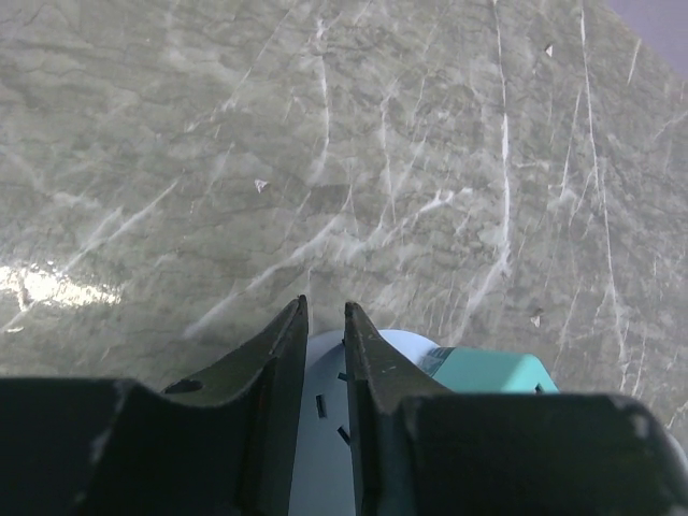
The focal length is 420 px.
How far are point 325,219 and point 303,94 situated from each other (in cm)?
5.9

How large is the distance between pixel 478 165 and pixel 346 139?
3.49 inches

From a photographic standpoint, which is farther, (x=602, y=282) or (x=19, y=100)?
(x=602, y=282)

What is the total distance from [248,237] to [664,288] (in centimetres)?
33.9

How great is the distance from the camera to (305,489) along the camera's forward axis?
15.4 cm

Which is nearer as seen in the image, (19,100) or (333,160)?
(19,100)

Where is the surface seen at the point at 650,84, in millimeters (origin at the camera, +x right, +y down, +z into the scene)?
(279, -160, 377)

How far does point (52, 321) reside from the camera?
0.132m

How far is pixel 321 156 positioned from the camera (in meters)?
0.191

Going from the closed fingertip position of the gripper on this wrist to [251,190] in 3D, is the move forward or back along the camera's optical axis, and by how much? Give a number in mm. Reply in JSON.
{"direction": "forward", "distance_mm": 22}

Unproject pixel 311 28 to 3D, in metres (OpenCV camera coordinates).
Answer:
(-0.015, -0.111, 0.199)

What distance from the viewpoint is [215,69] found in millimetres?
172

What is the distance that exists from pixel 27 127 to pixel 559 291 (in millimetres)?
279

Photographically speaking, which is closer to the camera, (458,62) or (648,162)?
(458,62)

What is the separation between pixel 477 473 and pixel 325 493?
141 mm

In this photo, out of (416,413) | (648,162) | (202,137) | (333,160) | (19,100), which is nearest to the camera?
(416,413)

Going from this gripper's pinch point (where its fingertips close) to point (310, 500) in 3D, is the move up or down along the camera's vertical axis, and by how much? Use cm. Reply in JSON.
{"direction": "down", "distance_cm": 7.1}

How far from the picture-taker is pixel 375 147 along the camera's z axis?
20.7 cm

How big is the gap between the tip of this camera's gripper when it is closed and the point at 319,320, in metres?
0.030

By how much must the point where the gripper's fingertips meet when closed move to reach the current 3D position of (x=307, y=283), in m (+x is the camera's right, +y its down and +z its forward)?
(-0.009, -0.008, 0.029)

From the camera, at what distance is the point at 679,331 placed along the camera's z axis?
33.3cm

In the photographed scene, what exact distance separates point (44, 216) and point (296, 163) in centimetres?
9.5

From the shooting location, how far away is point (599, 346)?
0.904 ft

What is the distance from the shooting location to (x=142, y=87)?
6.16 inches

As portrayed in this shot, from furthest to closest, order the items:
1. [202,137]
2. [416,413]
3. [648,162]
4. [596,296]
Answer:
1. [648,162]
2. [596,296]
3. [202,137]
4. [416,413]

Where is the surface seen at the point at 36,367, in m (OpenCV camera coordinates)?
(-0.094, 0.033, 0.128)

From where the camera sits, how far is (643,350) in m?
0.302
